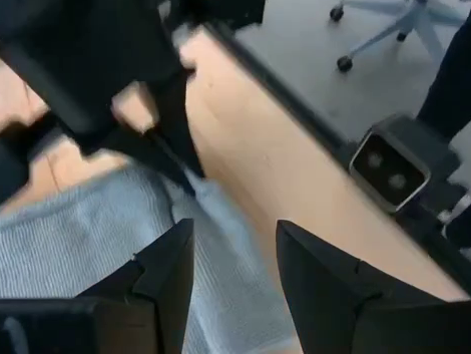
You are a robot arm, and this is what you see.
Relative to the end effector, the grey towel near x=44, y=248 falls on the left.
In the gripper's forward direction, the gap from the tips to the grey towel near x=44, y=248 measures 4 in.
